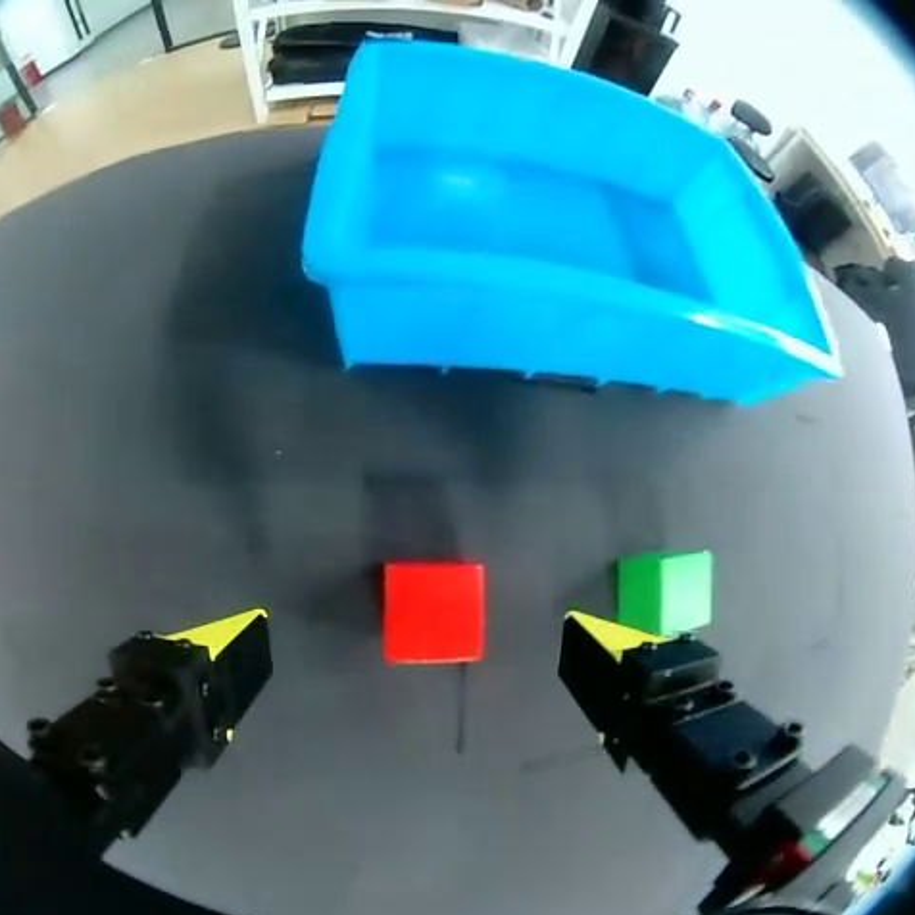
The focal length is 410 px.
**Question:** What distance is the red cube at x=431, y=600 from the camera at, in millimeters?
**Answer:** 113

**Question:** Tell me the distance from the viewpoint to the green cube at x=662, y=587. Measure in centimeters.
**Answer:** 11.9

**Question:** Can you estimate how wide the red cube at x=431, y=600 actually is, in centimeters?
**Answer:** 2.9

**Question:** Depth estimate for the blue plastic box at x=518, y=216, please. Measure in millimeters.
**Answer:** 172

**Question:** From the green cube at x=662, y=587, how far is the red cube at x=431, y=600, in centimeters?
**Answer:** 8.2

